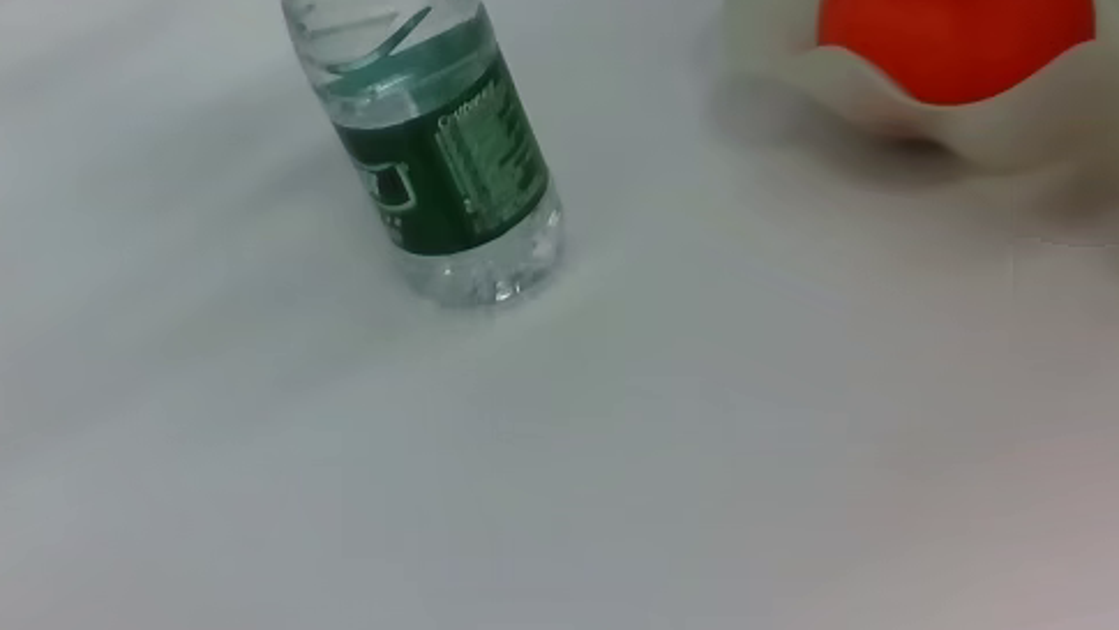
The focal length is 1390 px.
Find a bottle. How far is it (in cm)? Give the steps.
Location: (381, 1)
Edge pixels: (310, 78), (482, 3)
Span in the image = √((482 - 310)² + (78 - 3)²) = 188 px
Real span ≈ 5.9 cm
Depth = focal length × real span / span in the image = 1390 × 5.9 / 188 = 43.6 cm
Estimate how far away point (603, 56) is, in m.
0.589
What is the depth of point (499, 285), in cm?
46.5
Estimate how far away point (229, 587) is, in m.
0.406
